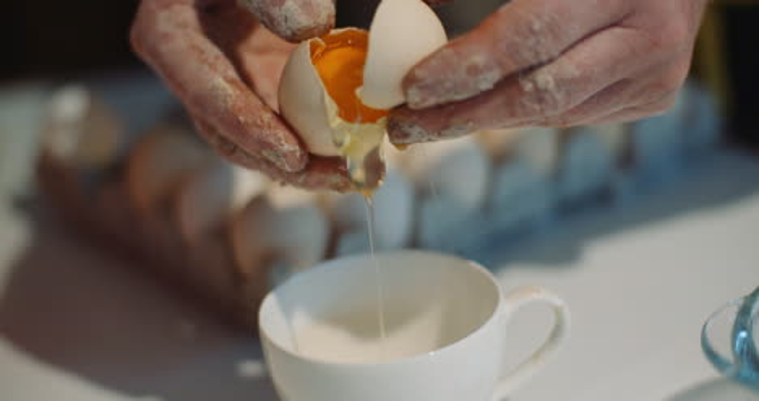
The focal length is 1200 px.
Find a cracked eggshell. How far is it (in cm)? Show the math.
Position in the image: (307, 101)
Opposite edges: (295, 47), (321, 155)
Apparent span = √((321 - 295)² + (155 - 47)²) = 111 px
Physical span ≈ 3.8 cm
Depth = focal length × physical span / apparent span = 1200 × 3.8 / 111 = 41.1 cm
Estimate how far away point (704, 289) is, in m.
0.501
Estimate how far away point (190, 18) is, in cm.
46.1
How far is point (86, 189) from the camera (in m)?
0.597
